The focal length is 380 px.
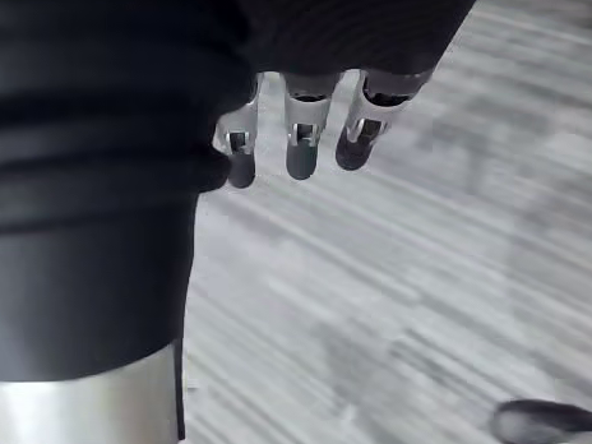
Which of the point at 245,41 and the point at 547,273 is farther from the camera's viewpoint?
the point at 547,273

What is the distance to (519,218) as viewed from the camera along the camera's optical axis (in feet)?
1.75

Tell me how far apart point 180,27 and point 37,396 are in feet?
0.18

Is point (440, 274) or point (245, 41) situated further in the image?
point (440, 274)

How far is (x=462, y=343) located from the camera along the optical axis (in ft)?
1.70

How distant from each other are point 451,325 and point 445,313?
0.02 m

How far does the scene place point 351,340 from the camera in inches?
22.30

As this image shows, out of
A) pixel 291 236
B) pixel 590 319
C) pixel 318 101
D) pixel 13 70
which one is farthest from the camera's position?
pixel 291 236

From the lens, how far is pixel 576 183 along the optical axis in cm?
52.2

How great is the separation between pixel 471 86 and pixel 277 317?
45.1 cm

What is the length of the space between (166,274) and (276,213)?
23.78 inches

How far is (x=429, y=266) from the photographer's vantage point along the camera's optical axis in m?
0.56

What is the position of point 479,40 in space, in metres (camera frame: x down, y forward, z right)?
(-0.266, 0.611, 0.267)

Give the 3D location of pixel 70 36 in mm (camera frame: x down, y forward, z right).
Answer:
(-21, 44, -26)

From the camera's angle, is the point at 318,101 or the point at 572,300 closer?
the point at 318,101

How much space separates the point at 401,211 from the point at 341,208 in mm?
90

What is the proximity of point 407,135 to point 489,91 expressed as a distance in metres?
0.12

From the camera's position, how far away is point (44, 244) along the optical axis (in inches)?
1.80

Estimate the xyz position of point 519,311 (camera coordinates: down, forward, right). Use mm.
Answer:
(116, 508, 283)

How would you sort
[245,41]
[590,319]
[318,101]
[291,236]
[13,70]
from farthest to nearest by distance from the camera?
[291,236] → [590,319] → [318,101] → [245,41] → [13,70]

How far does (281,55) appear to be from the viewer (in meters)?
0.08

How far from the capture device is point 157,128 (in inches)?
2.09

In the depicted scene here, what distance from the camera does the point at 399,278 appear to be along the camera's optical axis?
56.5 cm
